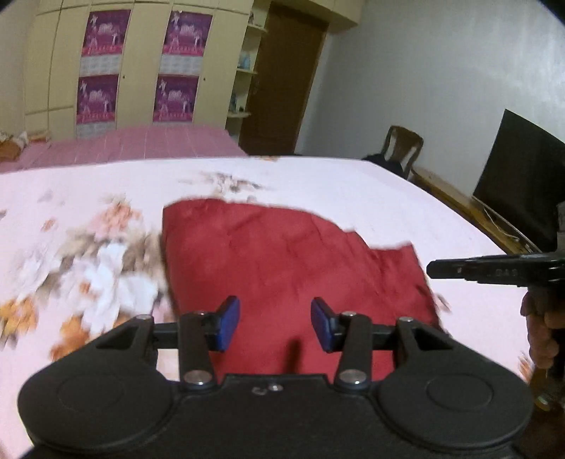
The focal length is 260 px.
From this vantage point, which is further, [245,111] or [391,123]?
[245,111]

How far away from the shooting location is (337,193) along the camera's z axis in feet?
2.00

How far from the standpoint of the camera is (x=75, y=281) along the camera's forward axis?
24.5 centimetres

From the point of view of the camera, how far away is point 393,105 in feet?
7.41

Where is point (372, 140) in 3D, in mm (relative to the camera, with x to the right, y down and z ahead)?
(1028, -1084, 2572)

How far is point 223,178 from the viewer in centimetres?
54.5

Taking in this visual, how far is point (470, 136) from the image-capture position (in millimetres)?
1640

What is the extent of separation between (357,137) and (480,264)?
114.13 inches

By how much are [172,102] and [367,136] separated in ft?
6.71

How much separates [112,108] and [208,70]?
38.45 inches

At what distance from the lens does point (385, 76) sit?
2246mm

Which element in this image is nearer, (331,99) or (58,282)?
(58,282)

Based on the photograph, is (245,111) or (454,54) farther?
(245,111)

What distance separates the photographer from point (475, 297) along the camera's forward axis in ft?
1.31

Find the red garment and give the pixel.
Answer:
(282, 268)

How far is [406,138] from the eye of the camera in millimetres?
2131

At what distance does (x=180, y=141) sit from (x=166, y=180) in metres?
1.25

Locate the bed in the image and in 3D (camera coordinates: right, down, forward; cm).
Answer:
[388, 197], at (31.0, -12.1, 68.5)

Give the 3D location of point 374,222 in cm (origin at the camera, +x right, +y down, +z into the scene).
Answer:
(20.4, -3.8, 52.7)
